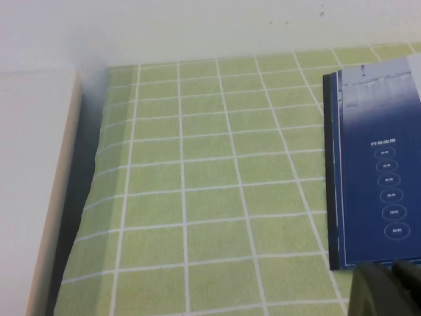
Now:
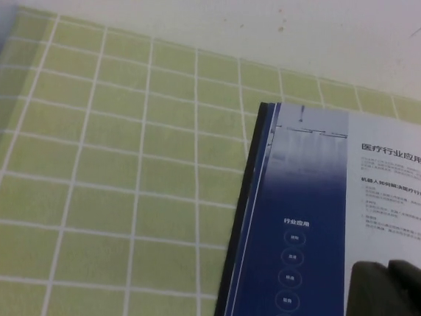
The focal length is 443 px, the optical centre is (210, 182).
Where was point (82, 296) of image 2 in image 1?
[212, 228]
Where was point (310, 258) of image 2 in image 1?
[405, 164]
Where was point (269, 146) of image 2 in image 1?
[341, 101]
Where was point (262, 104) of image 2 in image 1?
[324, 76]
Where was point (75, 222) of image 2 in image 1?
[192, 184]
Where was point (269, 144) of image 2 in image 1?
[339, 99]
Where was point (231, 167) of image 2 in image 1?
[310, 124]
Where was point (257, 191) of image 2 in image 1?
[339, 131]
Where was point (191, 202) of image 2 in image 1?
[283, 154]
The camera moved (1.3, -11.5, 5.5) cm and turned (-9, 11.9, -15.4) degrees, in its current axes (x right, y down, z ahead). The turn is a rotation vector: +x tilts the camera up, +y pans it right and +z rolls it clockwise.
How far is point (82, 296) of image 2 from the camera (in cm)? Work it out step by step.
Match in image 1: (212, 228)
Lens distortion: small
With the camera's turn undone = (212, 228) rotated by (9, -11.9, 15.4) degrees = (117, 145)
Parallax in y = 145 - 296 = -151 px
Pixels from centre = 145 - 182 = -37 px
Depth = (focal length * move down - pixels from centre * move ahead) / parallax = (443 * (-11.5) - (-37) * 5.5) / (-151) = (-5094.5 - (-203.5)) / (-151) = -4891 / (-151) = 32.4 cm
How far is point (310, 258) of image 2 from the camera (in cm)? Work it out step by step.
Match in image 1: (405, 164)
Lens distortion: small
With the camera's turn undone = (405, 164) rotated by (9, -11.9, 15.4) degrees = (312, 136)
Parallax in y = 136 - 258 = -122 px
Pixels from centre = 136 - 182 = -46 px
Depth = (focal length * move down - pixels from centre * move ahead) / parallax = (443 * (-11.5) - (-46) * 5.5) / (-122) = (-5094.5 - (-253)) / (-122) = -4841.5 / (-122) = 39.7 cm
